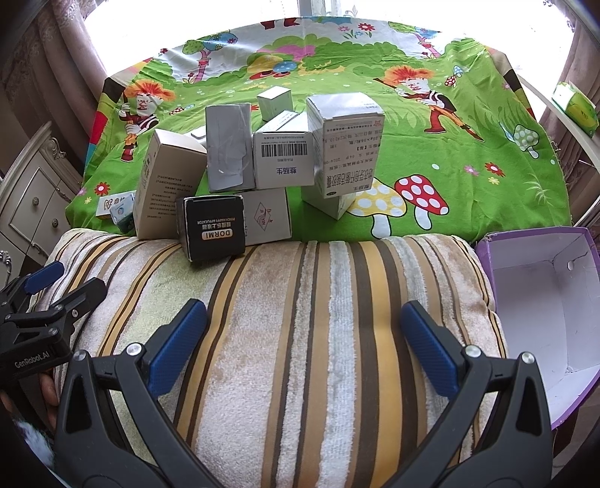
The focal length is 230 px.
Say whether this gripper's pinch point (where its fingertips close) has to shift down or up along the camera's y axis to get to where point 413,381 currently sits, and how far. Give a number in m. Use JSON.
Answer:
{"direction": "down", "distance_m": 0.023}

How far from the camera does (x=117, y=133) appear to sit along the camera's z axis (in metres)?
0.333

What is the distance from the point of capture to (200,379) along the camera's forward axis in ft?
0.238

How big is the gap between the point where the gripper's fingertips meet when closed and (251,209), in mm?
79

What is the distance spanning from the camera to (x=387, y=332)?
0.090 m

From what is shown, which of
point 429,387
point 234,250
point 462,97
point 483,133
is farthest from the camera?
point 462,97

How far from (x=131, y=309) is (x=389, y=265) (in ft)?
0.492

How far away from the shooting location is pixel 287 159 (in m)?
0.151

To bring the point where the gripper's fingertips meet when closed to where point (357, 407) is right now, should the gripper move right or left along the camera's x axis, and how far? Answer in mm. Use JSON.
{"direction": "right", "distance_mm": 18}

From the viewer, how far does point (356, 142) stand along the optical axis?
0.134 m

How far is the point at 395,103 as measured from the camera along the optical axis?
32.6cm

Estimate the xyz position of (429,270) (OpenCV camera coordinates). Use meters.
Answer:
(0.072, 0.022, 0.118)

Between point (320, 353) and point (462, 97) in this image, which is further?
point (462, 97)

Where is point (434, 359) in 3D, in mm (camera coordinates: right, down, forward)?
(48, 47, 66)

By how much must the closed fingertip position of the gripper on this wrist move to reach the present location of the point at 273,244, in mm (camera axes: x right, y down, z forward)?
(-22, -29, 27)

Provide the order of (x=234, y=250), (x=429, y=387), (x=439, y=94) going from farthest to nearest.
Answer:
(x=439, y=94) > (x=234, y=250) > (x=429, y=387)

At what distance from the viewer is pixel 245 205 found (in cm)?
16.9

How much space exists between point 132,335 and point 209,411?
0.059 meters

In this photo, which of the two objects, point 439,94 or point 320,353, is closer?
point 320,353

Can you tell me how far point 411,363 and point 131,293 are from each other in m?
0.154

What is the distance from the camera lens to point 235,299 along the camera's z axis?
107 millimetres

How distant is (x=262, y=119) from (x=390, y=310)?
12.82 inches

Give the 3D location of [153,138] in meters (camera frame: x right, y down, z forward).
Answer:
(-0.141, -0.088, 0.169)

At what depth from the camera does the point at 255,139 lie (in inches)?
5.70

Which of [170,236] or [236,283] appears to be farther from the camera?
[170,236]

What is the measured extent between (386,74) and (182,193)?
0.463 metres

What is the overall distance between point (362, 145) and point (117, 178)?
1.226 feet
